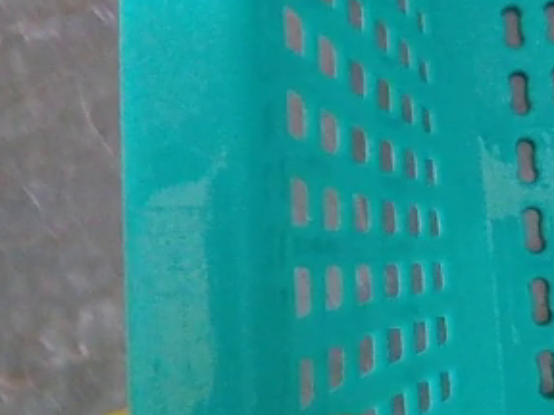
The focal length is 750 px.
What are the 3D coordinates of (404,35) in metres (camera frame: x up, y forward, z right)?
(0.034, 0.148, 0.025)

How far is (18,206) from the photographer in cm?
19.3

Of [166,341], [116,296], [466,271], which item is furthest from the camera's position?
[116,296]

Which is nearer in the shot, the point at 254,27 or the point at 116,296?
the point at 254,27

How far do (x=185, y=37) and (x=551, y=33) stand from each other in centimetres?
12.0

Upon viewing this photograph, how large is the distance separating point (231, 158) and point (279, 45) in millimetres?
18

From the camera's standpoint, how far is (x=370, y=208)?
11.5 centimetres

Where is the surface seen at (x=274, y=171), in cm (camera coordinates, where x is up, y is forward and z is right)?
(0.4, 7.7, 0.0)

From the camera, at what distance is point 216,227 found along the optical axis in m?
0.071

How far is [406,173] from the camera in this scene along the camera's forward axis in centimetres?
13.9

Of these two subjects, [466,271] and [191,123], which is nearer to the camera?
[191,123]

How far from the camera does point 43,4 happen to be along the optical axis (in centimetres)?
19.5

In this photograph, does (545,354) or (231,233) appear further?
(545,354)

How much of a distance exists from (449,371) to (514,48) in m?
0.071

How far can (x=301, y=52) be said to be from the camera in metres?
0.090

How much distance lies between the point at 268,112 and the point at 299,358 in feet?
0.088

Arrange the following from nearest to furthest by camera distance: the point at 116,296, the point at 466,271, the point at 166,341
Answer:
the point at 166,341 < the point at 466,271 < the point at 116,296

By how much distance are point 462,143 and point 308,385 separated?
9.7 centimetres

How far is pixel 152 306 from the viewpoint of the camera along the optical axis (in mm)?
70

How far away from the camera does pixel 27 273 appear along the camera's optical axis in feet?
0.625

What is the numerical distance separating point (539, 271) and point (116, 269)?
0.323 feet

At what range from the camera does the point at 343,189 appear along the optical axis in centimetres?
10.4

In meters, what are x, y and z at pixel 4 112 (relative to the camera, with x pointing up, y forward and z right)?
(0.025, 0.195, -0.072)
